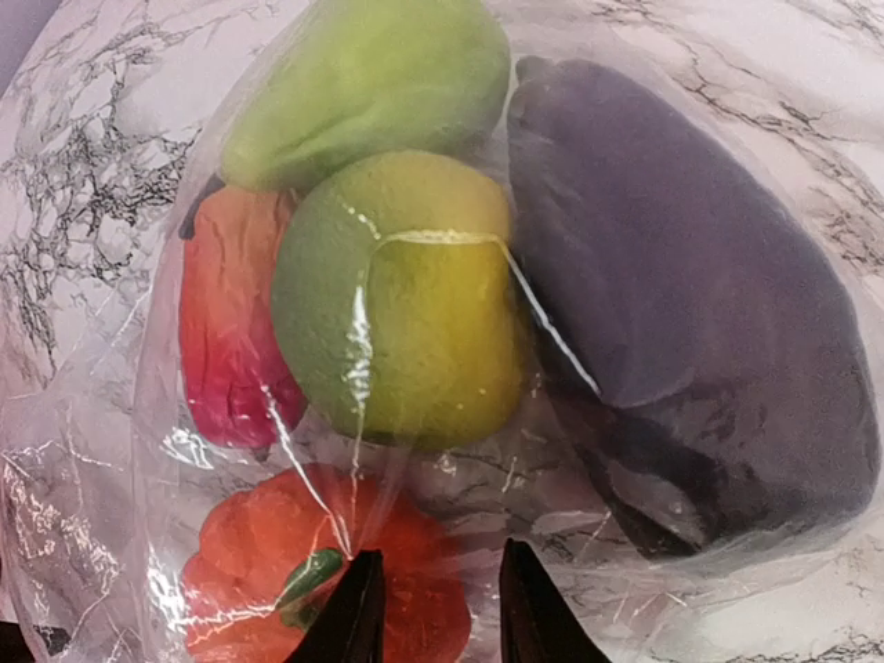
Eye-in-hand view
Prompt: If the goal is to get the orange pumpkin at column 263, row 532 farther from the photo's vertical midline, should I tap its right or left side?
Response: right

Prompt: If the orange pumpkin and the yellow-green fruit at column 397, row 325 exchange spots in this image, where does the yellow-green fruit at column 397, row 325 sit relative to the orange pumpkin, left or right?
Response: left

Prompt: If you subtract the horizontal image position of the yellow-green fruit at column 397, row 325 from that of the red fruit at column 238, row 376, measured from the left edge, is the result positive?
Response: no

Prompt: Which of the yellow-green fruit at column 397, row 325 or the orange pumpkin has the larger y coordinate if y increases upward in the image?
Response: the yellow-green fruit

